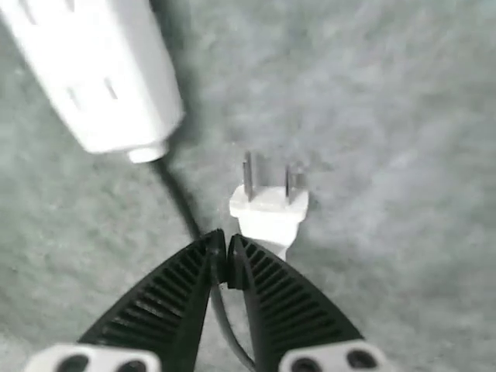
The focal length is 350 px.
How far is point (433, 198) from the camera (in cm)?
11.0
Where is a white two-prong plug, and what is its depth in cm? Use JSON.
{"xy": [269, 211], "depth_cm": 11.1}
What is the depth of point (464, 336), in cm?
13.6
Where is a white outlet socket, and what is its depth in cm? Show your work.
Location: (101, 74)
Opposite edges: (45, 92), (165, 46)
Size in the image = √((165 − 45)² + (92 − 46)²) = 129 px
Physical size ≈ 3.5 cm
Distance from the camera = focal length × physical size / size in the image = 350 × 3.5 / 129 = 9.5 cm
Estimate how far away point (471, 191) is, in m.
0.106
